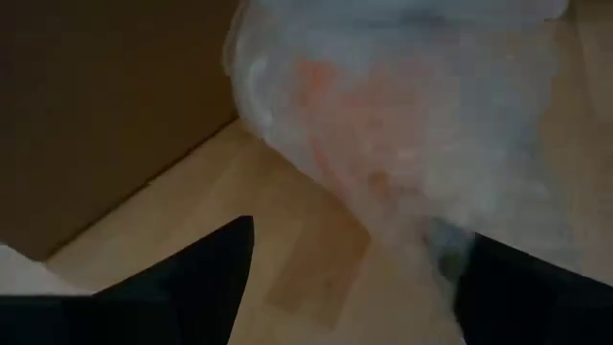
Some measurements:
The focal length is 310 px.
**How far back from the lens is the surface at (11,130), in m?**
0.172

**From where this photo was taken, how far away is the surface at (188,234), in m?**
0.213

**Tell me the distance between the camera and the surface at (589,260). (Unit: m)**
0.172

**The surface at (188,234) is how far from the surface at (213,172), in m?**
0.058

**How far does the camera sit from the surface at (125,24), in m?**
0.190

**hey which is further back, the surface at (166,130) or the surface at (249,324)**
surface at (166,130)

